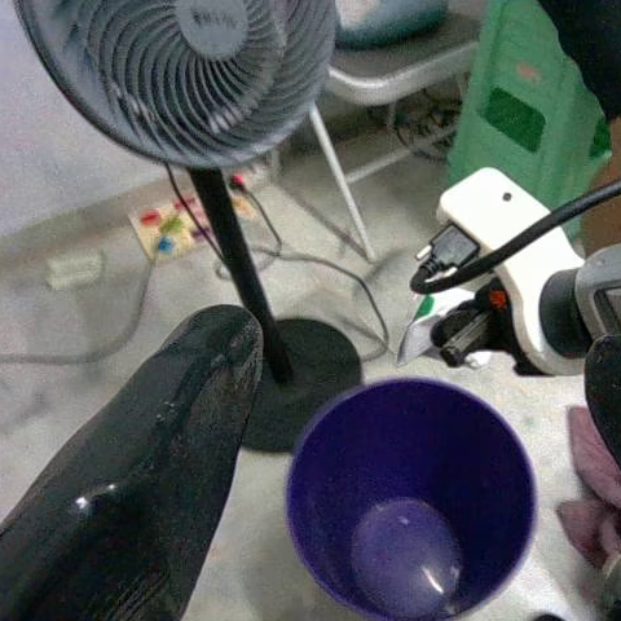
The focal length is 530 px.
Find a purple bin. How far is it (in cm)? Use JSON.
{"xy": [412, 497], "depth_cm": 80.7}
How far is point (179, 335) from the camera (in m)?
0.08
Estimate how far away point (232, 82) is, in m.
0.47
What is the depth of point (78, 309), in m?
1.05
